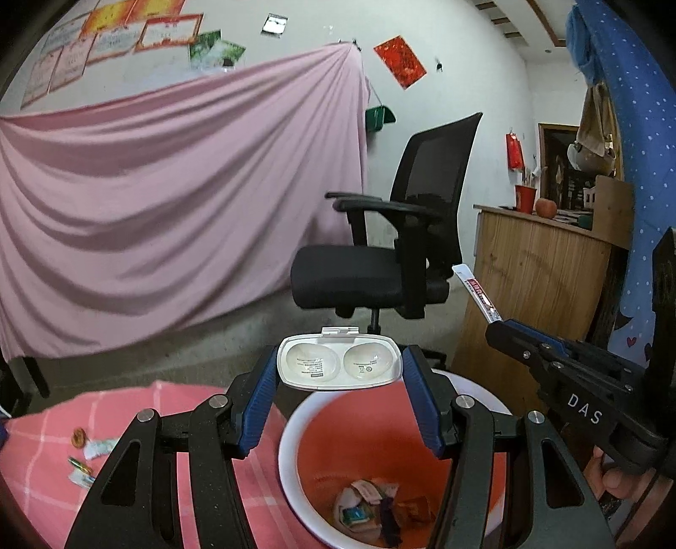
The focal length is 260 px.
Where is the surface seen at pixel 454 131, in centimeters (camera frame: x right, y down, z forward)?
(33.9, -45.4, 61.5)

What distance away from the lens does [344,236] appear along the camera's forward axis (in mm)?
1138

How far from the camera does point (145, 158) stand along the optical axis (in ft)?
2.116

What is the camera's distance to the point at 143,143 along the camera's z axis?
60.9 cm

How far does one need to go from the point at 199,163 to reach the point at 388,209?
0.723 m

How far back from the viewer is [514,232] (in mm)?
547

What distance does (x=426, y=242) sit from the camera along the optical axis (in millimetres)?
517

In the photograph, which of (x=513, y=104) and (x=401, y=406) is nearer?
(x=401, y=406)

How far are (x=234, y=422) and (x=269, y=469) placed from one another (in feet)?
0.622

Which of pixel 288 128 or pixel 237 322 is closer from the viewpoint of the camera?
pixel 288 128

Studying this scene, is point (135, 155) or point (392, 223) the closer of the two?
point (392, 223)

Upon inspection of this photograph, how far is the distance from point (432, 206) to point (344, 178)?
50.6cm

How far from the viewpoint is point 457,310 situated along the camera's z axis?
1.570 metres

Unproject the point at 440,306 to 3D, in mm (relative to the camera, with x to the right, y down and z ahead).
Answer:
(667, 138, 1619)

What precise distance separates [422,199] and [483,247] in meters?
0.247

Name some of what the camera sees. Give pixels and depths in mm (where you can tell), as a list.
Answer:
- pink sheet (169, 190): 718 mm
- pink checked cloth (50, 427)
- wooden counter (536, 270): 512 mm
- white plastic blister tray (338, 360): 110 mm
- black office chair (406, 253): 519 mm

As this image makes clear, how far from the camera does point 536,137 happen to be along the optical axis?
226.9 cm

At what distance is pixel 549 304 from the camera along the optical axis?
0.489 metres
